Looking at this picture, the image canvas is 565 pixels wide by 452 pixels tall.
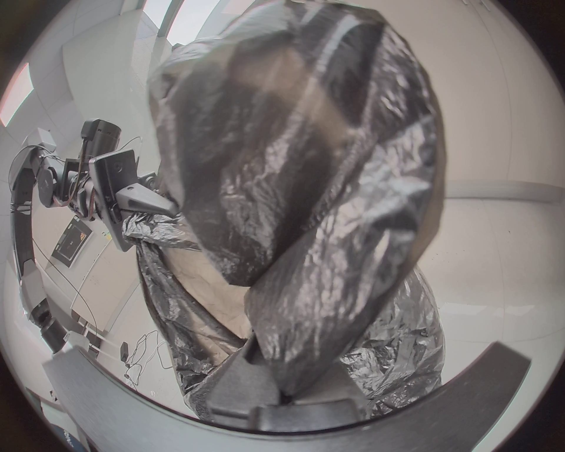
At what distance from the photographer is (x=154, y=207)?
109 mm

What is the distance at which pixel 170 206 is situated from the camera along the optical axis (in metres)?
0.12

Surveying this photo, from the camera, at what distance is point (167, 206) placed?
0.11m

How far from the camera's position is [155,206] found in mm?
109

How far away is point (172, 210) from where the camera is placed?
118 mm
